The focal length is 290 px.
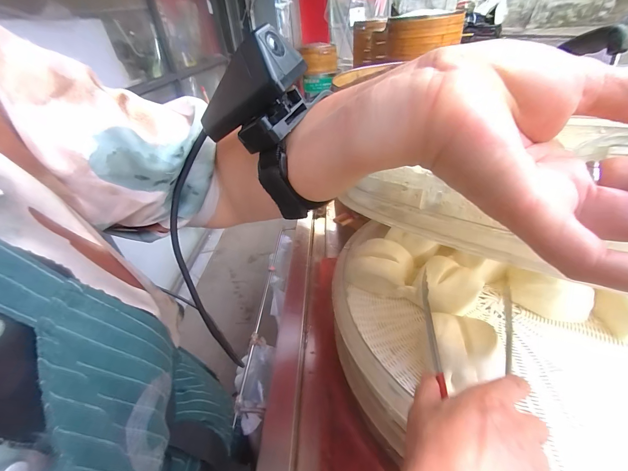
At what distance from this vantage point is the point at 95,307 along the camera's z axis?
0.172m

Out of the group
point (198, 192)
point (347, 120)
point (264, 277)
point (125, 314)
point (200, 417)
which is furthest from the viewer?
point (264, 277)

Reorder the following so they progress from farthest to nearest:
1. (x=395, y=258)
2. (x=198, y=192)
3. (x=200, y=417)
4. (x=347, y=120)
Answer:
1. (x=395, y=258)
2. (x=200, y=417)
3. (x=198, y=192)
4. (x=347, y=120)

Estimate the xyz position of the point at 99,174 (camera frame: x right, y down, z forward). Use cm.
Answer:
(-13.0, -3.7, 17.4)

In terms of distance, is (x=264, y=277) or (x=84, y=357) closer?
(x=84, y=357)

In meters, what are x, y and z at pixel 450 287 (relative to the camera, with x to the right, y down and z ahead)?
(0.199, 0.076, 0.422)

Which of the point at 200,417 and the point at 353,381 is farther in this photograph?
the point at 353,381

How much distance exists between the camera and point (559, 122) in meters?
0.131

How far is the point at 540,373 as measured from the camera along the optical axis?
0.369m

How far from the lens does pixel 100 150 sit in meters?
0.170

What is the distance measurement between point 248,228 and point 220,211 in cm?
207.0

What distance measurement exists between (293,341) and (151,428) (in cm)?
90.1

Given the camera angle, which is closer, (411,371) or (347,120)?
(347,120)

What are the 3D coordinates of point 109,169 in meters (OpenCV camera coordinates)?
(-0.125, -0.040, 0.177)

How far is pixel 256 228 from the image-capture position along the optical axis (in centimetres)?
224.9

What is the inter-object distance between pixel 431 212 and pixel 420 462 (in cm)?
16.7

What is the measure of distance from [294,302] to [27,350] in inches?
37.98

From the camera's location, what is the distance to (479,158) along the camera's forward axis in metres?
0.111

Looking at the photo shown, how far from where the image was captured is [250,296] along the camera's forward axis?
1693 millimetres

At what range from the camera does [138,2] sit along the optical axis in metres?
1.571

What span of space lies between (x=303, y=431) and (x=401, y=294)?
282 millimetres

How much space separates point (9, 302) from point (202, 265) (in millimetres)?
1992

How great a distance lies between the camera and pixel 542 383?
360 mm
